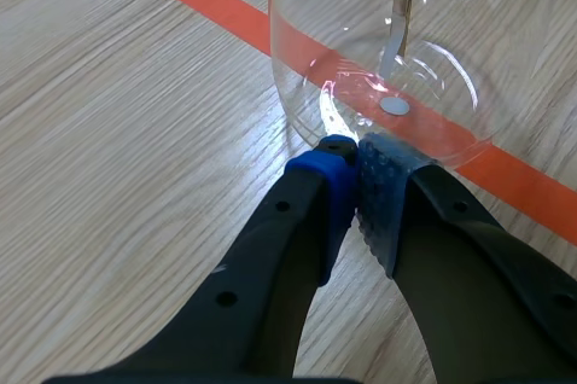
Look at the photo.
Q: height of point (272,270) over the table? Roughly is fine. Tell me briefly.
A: Its height is 76 millimetres.
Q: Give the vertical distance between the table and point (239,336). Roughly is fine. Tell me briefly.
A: Its height is 86 millimetres.
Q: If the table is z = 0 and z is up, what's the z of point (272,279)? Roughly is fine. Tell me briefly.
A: Its height is 78 millimetres.
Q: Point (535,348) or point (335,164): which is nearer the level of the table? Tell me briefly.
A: It's point (335,164).
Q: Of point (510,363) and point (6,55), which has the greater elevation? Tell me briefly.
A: It's point (510,363).
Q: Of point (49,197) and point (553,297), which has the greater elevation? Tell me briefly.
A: Point (553,297) is higher.
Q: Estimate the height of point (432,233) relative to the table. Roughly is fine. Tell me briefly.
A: Its height is 58 millimetres.
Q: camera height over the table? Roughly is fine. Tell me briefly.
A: It's 161 millimetres up.
